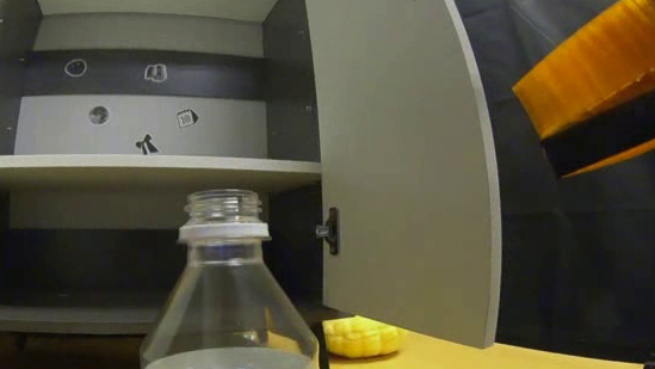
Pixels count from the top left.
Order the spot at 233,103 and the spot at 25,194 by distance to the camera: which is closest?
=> The spot at 25,194, I think.
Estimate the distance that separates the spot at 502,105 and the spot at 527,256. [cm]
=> About 50.1 cm, straight-line.
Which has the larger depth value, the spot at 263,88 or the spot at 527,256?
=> The spot at 527,256 sits farther back.
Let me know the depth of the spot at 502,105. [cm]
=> About 108.4 cm.
